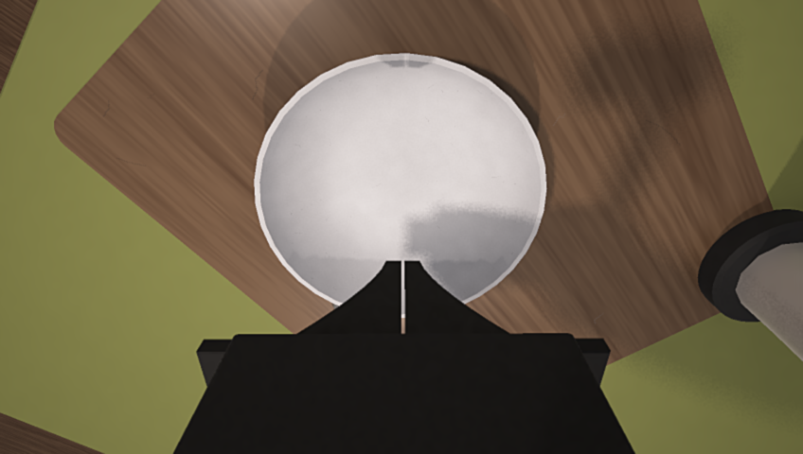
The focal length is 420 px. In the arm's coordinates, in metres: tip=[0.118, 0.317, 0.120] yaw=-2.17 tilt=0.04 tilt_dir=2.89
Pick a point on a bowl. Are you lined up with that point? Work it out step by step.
Bowl: at (400, 177)
Going straight down, the gripper lands at: (400, 169)
Error right in the image ~ 0.000 m
Error up in the image ~ -0.005 m
Image right, in the arm's axes = (cos(yaw), sin(yaw)) = (cos(-2.17), sin(-2.17)) = (-0.564, -0.826)
Image up, in the arm's axes = (-sin(yaw), cos(yaw)) = (0.826, -0.564)
Move = error right * image right + error up * image up = 0.000 * (-0.564, -0.826) + (-0.005) * (0.826, -0.564) = (-0.004, 0.003) m
New position = tip + move = (0.118, 0.317) + (-0.004, 0.003) = (0.114, 0.320) m
Length of the move = sqrt((-0.004)**2 + 0.003**2) = 0.005 m
Lined up (within 0.02 m)? 0.005 < 0.02, so yes
